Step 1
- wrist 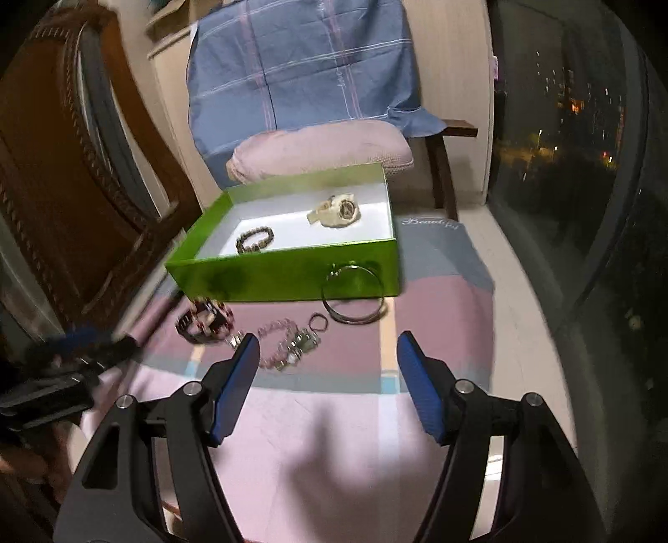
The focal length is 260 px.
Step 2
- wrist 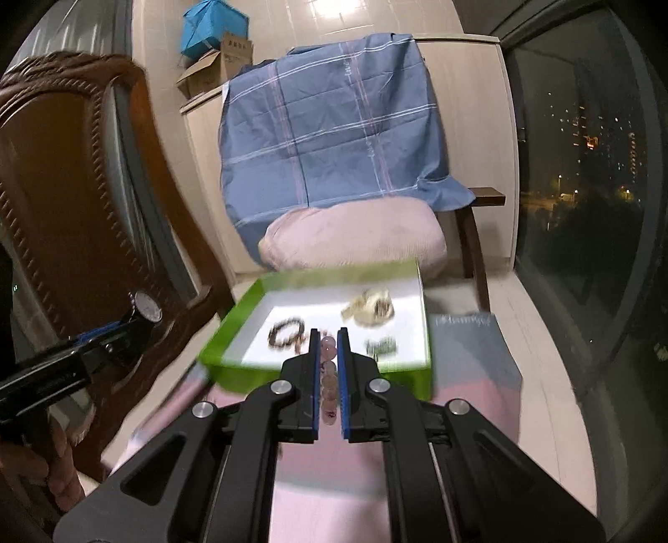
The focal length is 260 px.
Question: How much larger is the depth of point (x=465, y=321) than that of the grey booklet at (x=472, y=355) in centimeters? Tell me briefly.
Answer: Depth-wise, point (x=465, y=321) exceeds the grey booklet at (x=472, y=355) by 5.8 centimeters.

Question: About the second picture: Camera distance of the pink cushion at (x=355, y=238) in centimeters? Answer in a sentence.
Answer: Relative to the camera, the pink cushion at (x=355, y=238) sits at a depth of 47.6 centimeters.

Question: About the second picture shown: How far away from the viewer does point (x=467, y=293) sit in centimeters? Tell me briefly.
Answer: Measured from the camera, point (x=467, y=293) is 101.8 centimeters away.

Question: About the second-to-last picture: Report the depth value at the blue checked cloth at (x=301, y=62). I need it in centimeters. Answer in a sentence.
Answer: The depth of the blue checked cloth at (x=301, y=62) is 75.0 centimeters.

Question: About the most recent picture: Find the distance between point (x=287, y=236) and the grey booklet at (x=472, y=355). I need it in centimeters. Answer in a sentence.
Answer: The distance from point (x=287, y=236) to the grey booklet at (x=472, y=355) is 44.4 centimeters.

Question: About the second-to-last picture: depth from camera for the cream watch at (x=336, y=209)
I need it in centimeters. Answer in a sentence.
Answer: The distance from the camera to the cream watch at (x=336, y=209) is 35.5 centimeters.

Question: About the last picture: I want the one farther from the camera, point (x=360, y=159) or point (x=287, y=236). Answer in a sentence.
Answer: Depth comparison of point (x=360, y=159) and point (x=287, y=236): the farther is point (x=360, y=159).

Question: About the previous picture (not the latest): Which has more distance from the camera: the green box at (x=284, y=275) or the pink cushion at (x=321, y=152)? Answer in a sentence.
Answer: Comparing the pink cushion at (x=321, y=152) with the green box at (x=284, y=275), the object at greater depth is the pink cushion.

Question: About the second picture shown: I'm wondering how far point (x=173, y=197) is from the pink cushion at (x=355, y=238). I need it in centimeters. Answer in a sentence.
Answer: Between the pink cushion at (x=355, y=238) and point (x=173, y=197), the distance is 32.9 centimeters.

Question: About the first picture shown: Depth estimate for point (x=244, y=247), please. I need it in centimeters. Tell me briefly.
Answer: Point (x=244, y=247) lies at roughly 37.8 centimeters from the camera.

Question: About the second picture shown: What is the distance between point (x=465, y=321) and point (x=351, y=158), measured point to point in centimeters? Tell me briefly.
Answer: Point (x=465, y=321) and point (x=351, y=158) sit about 82.1 centimeters from each other.

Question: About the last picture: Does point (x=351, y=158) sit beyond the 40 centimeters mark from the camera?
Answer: Yes.

